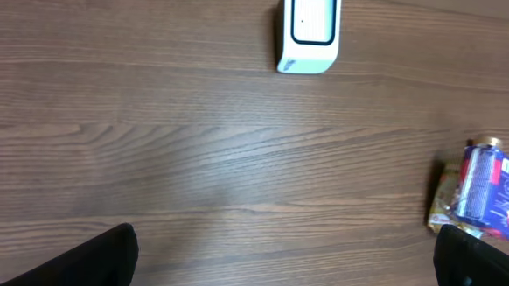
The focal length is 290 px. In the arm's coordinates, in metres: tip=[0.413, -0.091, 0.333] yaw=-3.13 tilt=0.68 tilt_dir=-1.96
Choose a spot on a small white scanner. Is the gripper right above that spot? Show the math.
Small white scanner: pixel (308, 25)
Where the gripper would land: (210, 197)
Offset right in the image ≈ 0.124 m
Offset up in the image ≈ 0.252 m
Image right, in the arm's axes = (cos(yaw), sin(yaw)) = (cos(-3.13), sin(-3.13)) = (-1.000, -0.012)
Image up, in the arm's axes = (-sin(yaw), cos(yaw)) = (0.012, -1.000)
Move = offset right × image right + offset up × image up = 0.124 × (-1.000, -0.012) + 0.252 × (0.012, -1.000) = (-0.121, -0.253) m
Target = tip + move = (0.413, -0.091) + (-0.121, -0.253) = (0.292, -0.344) m
Length of the move = √((-0.121)² + (-0.253)²) = 0.280 m
Lined up (within 0.02 m)? 0.280 ≥ 0.02, so no
